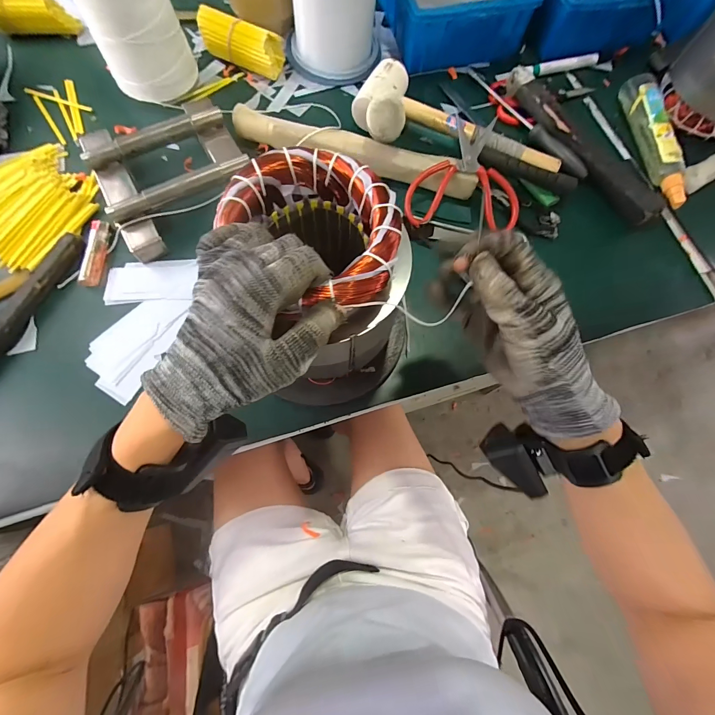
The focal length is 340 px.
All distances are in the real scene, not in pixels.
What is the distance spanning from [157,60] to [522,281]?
556mm

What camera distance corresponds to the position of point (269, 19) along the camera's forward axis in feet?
1.692

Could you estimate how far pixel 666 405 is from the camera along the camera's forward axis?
1.123 metres

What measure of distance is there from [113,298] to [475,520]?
101.9cm

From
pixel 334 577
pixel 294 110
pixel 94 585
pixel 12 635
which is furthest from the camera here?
pixel 294 110

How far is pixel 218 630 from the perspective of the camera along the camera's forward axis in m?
0.467

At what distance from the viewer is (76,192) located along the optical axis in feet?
1.425

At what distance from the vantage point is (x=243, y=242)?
21.0 centimetres

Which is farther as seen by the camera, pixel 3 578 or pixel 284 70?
pixel 284 70

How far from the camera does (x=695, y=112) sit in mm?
494

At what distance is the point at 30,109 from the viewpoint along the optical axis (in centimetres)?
48.7

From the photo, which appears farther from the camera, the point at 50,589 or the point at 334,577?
the point at 334,577

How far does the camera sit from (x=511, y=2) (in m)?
0.474

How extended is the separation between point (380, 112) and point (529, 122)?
0.258 metres

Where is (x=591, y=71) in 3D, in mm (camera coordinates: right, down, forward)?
(372, -455, 545)

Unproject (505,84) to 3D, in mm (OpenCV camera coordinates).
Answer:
(222, -408, 513)

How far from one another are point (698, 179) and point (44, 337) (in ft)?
2.783

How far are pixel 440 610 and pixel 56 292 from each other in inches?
23.18

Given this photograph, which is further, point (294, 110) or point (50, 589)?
point (294, 110)

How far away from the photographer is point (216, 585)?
1.606 feet

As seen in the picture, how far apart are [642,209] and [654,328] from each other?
908 millimetres

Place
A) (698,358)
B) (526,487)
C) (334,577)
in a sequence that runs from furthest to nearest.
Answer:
(698,358)
(334,577)
(526,487)

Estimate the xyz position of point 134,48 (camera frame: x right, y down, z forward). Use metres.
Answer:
(-0.285, -0.396, 0.439)
